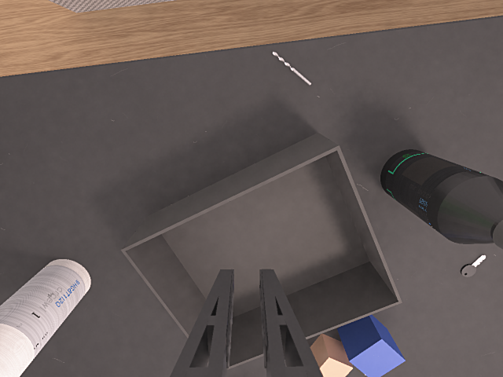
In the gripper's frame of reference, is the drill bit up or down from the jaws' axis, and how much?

84 millimetres up

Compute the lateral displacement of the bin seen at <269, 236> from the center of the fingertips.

30 millimetres to the right

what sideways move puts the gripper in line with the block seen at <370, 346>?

168 millimetres to the right

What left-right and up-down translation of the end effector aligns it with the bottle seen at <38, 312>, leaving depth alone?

238 millimetres to the left, 176 millimetres down

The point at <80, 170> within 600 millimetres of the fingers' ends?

yes

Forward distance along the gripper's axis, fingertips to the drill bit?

259 millimetres

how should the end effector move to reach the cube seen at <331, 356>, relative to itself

122 millimetres to the right, 308 millimetres down, 214 millimetres forward

